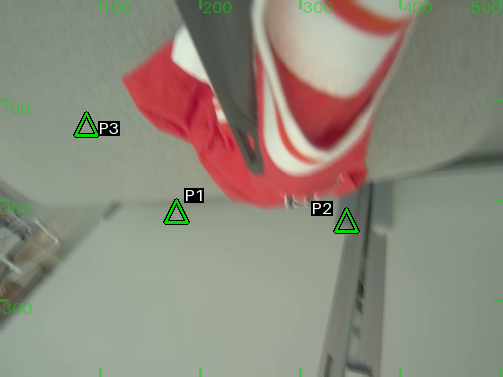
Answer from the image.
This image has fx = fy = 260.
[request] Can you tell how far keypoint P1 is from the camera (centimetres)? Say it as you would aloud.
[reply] eighty-seven centimetres
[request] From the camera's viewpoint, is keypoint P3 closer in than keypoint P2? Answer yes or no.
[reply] yes
